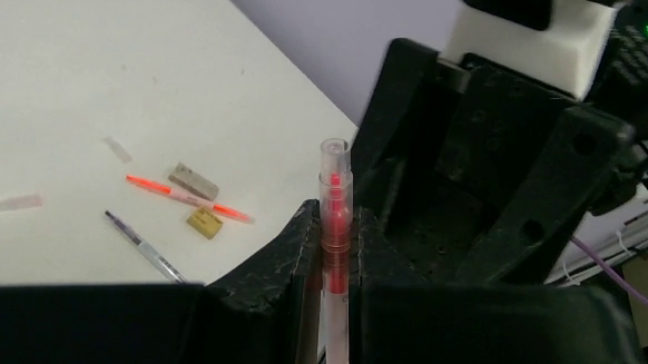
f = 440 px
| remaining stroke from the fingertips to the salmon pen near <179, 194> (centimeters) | 19.3 |
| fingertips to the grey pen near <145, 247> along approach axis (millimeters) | 121 |
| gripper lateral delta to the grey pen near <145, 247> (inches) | 7.8 left |
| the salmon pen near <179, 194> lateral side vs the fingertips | left |
